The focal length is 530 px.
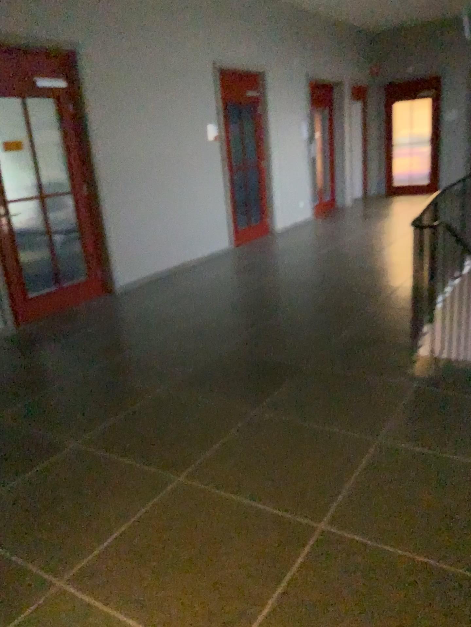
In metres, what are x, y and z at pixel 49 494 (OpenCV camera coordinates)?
(-0.82, 0.83, 2.34)

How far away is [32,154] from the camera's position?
485 cm

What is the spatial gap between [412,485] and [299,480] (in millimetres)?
466

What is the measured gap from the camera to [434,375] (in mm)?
3104

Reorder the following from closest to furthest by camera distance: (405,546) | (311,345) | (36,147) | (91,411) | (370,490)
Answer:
(405,546) < (370,490) < (91,411) < (311,345) < (36,147)

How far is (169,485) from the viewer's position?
91.7 inches

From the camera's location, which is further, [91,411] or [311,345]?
[311,345]

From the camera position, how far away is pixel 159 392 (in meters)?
3.26

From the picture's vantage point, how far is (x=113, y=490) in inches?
91.7

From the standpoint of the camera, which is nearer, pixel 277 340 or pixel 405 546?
pixel 405 546

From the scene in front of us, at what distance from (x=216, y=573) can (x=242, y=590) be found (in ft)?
0.40

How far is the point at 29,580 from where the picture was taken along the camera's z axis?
1.87m

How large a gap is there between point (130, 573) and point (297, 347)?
7.12 ft

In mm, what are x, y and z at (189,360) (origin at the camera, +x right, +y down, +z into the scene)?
(-319, 375, 3711)

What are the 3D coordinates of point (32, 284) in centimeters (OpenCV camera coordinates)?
(-187, -21, 488)

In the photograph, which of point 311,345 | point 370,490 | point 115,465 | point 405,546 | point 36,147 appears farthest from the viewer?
point 36,147

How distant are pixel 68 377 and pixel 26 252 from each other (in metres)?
1.76

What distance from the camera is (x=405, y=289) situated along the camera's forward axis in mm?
4957

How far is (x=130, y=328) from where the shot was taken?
4480mm

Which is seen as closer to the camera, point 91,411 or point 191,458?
point 191,458

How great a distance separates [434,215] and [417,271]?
430 mm

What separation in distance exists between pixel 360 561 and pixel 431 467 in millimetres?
646

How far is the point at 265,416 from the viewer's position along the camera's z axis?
2854 millimetres
